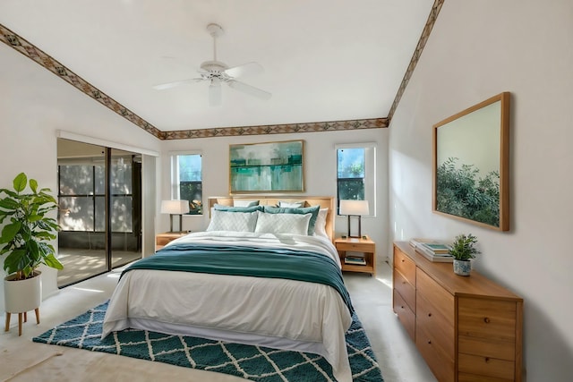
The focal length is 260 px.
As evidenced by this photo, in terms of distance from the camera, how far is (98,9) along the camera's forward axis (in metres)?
2.40

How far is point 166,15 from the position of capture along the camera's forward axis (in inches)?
94.3

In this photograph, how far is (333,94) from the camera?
12.2ft

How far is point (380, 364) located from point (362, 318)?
666mm

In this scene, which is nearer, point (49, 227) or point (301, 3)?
point (301, 3)

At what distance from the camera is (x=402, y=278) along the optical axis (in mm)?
2395

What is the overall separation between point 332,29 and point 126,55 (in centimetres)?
233

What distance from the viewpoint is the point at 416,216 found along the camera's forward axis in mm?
2953

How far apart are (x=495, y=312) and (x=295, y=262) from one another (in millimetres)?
1410

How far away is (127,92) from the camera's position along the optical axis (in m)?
3.81

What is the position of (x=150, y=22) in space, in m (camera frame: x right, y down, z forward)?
(-1.31, -1.62, 2.50)

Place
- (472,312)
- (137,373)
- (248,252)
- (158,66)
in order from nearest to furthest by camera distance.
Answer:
(472,312) → (137,373) → (248,252) → (158,66)

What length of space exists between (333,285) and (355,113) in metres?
3.09

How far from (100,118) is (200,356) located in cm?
365

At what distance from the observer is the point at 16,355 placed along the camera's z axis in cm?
203

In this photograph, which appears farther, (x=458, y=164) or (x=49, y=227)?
(x=49, y=227)

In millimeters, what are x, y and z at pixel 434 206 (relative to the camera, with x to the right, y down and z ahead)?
(1374, 141, 2406)

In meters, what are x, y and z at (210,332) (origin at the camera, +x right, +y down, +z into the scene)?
(-0.65, 1.22, 2.24)

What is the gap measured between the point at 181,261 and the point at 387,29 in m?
2.98

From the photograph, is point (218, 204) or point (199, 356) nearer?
point (199, 356)

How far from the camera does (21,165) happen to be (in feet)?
9.35

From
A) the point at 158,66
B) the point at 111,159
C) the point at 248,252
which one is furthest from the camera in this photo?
the point at 111,159

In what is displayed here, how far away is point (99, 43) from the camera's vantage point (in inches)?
111
